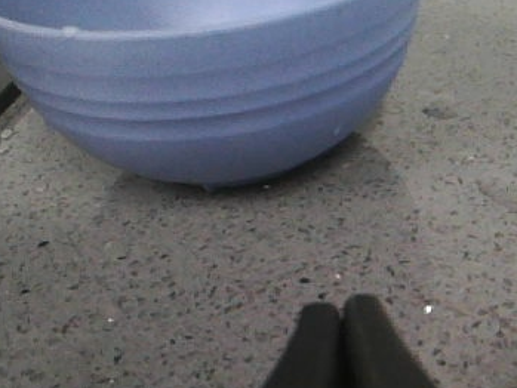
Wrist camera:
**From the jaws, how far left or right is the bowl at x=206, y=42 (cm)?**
3.4 cm to the left

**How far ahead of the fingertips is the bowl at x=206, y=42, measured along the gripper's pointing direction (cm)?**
7.9 cm

